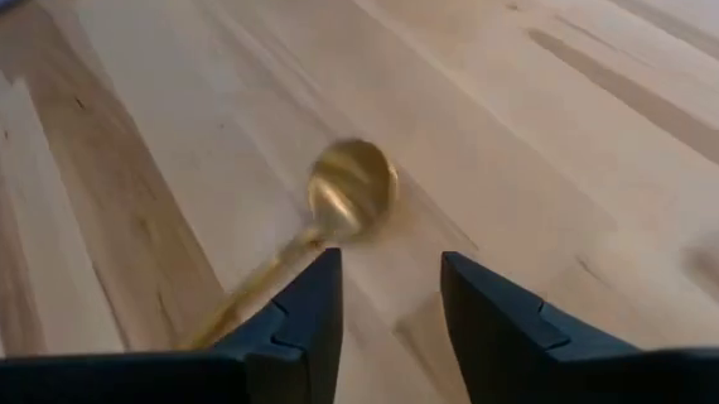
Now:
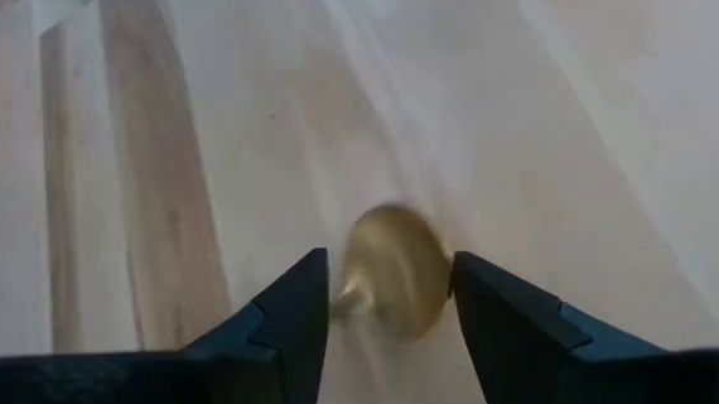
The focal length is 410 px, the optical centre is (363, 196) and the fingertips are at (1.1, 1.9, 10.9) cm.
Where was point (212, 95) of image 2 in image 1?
[159, 122]
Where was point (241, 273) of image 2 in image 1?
[223, 258]
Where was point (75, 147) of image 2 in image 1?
[11, 192]
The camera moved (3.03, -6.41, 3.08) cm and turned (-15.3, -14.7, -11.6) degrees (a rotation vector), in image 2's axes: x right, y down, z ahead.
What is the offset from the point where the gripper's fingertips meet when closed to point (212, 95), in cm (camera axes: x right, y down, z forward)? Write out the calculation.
Match in image 1: (159, 122)
Lens distortion: small
Corrected for the turn = (159, 122) rotated by (15.3, 14.7, 11.6) degrees = (294, -18)
Shift in y = -18 - 95 = -113 px
Pixels from centre = -18 - 196 = -214 px
Depth = (focal length * move down - pixels from centre * move ahead) / shift = (410 * (-6.41) - (-214) * 3.08) / (-113) = (-2628.1 - (-659.12)) / (-113) = -1968.98 / (-113) = 17.4 cm
Right of the camera = (x - centre x) * depth / focal length = (212 - 363) * 17.4 / 410 = -6.4 cm
Down from the camera = (y - centre y) * depth / focal length = (95 - 196) * 17.4 / 410 = -4.3 cm
From the fingertips = (right, down, depth) - fingertips = (-6.4, -4.3, 17.4) - (1.1, 1.9, 10.9) = (-7.5, -6.2, 6.5) cm
Would closing now pinch that exact spot? no
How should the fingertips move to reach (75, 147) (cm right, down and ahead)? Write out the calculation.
Match in image 1: (11, 192)
Lens distortion: small
Corrected for the turn = (11, 192) rotated by (15.3, 14.7, 11.6) degrees = (167, 35)
Shift in y = 35 - 147 = -112 px
Pixels from centre = 35 - 196 = -161 px
Depth = (focal length * move down - pixels from centre * move ahead) / shift = (410 * (-6.41) - (-161) * 3.08) / (-112) = (-2628.1 - (-495.88)) / (-112) = -2132.22 / (-112) = 19.0 cm
Right of the camera: about -13.5 cm
Down from the camera: about -2.3 cm
From the fingertips = (right, down, depth) - fingertips = (-13.5, -2.3, 19.0) - (1.1, 1.9, 10.9) = (-14.6, -4.2, 8.1) cm
Would closing now pinch that exact spot? no
